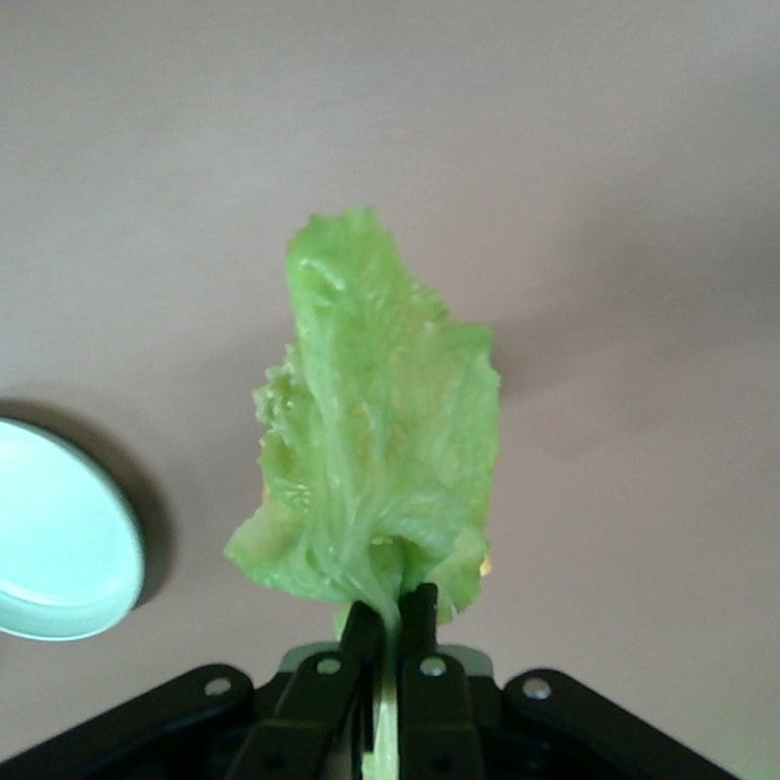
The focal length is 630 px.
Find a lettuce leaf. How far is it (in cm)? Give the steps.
Pixel: (377, 410)
Opposite edges: (346, 601), (409, 271)
Size in the image = √((409 - 346)² + (601 - 271)²) = 336 px
Real size ≈ 7.7 cm
Depth = focal length × real size / size in the image = 630 × 7.7 / 336 = 14.4 cm
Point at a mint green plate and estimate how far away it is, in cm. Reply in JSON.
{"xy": [26, 528], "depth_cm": 47.6}
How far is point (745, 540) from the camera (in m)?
0.419
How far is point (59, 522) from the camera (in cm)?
46.9
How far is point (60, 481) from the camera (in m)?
0.452
